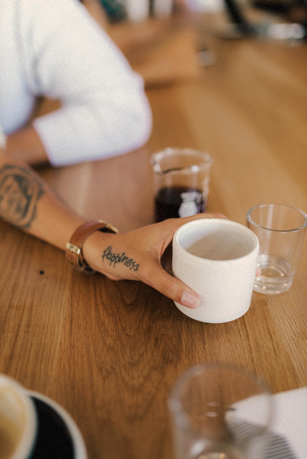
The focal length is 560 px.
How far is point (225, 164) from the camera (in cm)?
88.8
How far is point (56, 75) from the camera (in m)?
0.925
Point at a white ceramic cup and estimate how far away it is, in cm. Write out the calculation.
Position in the image: (216, 267)
Edge pixels: (208, 218), (224, 321)
Span in the image = √((224 − 208)² + (321 − 218)²) = 104 px
Real span ≈ 9.6 cm
Distance = focal length × real span ÷ span in the image = 560 × 9.6 ÷ 104 = 51.7 cm
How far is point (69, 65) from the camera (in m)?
0.903
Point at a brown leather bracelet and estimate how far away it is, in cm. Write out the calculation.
Position in the image: (80, 240)
Edge pixels: (70, 264), (101, 220)
Span in the image = √((101 − 70)² + (264 − 220)²) = 54 px
Real span ≈ 6.0 cm
Distance = focal length × real span ÷ span in the image = 560 × 6.0 ÷ 54 = 62.2 cm
